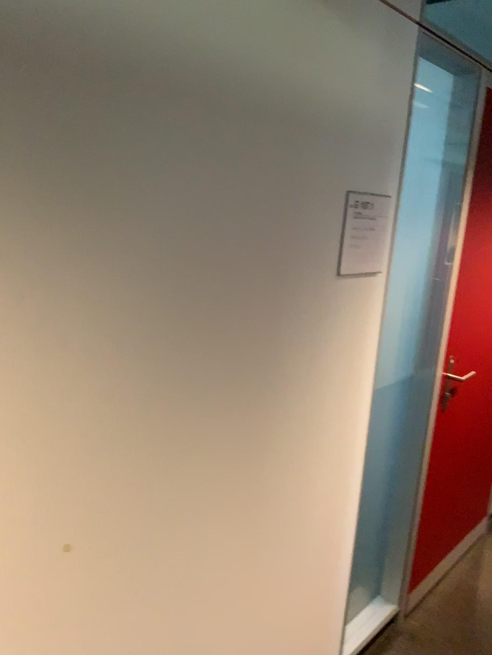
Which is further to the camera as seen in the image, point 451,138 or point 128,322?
point 451,138

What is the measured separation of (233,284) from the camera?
44.3 inches

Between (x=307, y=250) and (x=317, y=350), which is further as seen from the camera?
(x=317, y=350)

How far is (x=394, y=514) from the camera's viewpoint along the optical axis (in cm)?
219

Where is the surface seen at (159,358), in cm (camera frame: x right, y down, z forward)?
(-16, 7, 101)

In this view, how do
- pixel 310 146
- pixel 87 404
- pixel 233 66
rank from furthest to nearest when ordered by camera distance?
pixel 310 146
pixel 233 66
pixel 87 404

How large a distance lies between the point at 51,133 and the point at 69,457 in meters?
0.52

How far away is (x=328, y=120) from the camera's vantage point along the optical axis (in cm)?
126

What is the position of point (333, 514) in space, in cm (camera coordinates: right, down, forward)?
(27, 59, 164)

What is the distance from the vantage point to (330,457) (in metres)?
1.57

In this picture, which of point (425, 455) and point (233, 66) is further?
point (425, 455)

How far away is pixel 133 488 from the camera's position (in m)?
1.03

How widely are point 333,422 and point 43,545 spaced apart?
867 mm

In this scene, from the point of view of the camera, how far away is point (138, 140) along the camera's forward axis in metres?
0.89

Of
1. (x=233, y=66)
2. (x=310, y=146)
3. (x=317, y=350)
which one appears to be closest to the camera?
(x=233, y=66)

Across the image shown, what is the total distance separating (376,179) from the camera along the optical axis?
143cm

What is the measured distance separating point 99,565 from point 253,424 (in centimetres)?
44

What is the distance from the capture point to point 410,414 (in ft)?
6.82

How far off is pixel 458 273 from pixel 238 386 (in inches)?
45.2

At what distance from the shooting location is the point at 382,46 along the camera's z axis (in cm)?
135

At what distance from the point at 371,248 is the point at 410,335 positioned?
65 centimetres

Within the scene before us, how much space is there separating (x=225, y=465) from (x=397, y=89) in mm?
1047

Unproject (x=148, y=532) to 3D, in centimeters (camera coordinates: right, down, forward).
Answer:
(-19, 42, 108)
